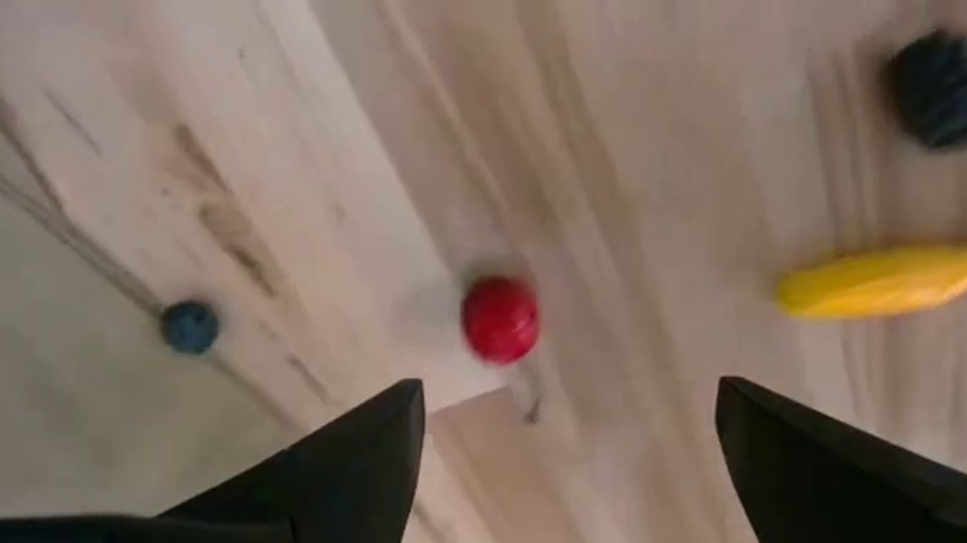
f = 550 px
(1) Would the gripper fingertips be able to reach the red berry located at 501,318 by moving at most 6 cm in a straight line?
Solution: Yes
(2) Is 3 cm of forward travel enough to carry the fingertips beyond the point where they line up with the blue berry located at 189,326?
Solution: No
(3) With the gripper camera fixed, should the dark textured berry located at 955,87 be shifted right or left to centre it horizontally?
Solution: Left
